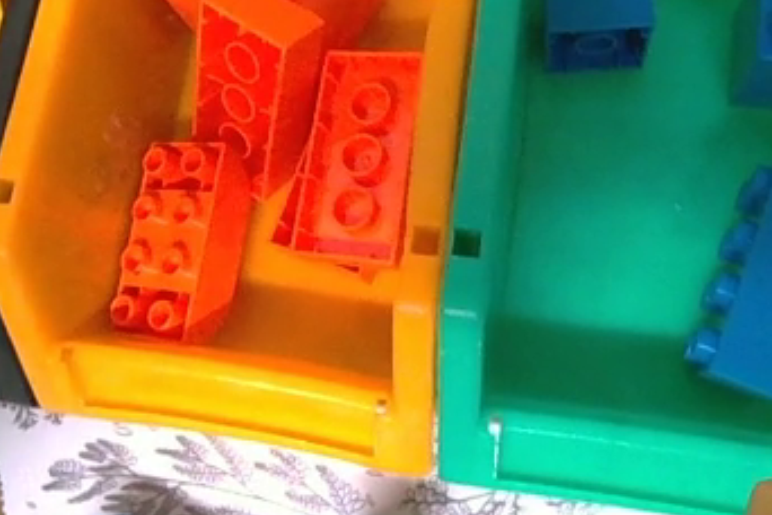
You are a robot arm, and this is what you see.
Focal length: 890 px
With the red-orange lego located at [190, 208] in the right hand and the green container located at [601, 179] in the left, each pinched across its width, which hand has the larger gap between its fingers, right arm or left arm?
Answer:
left arm
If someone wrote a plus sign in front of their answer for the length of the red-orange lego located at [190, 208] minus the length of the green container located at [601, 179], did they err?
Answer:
yes
